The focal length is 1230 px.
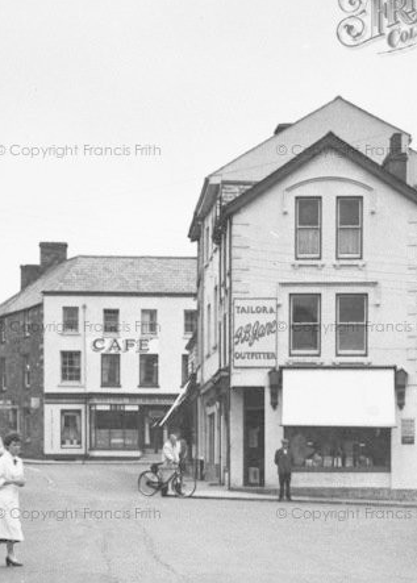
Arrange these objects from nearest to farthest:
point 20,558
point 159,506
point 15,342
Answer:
point 20,558, point 159,506, point 15,342

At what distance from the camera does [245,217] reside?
36781 mm

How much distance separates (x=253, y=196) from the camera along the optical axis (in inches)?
1440

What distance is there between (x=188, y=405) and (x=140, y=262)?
18628mm

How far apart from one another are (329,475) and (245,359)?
13.9 ft

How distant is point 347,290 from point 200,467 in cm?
1261

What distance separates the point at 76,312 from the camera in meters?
67.9

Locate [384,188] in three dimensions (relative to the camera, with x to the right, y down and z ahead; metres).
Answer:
(5.26, -3.06, 36.59)

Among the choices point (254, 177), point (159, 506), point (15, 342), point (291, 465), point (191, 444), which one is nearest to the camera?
point (159, 506)

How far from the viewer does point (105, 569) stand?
15.2 meters

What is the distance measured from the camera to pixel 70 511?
26430mm

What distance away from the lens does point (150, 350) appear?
68269 mm

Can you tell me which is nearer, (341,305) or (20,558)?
(20,558)

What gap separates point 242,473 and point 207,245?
12085 mm

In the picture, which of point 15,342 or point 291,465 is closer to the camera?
point 291,465

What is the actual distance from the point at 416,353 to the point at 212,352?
9856 mm

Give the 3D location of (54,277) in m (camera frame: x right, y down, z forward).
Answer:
(-8.84, -0.83, 70.70)

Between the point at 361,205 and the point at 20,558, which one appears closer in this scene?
the point at 20,558

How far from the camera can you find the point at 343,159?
3655cm

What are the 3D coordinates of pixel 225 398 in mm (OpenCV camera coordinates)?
(538, 3356, 38543)

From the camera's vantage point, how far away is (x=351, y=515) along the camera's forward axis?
1094 inches

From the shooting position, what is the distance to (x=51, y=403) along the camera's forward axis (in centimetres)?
6799

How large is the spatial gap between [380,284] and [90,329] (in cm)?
3368
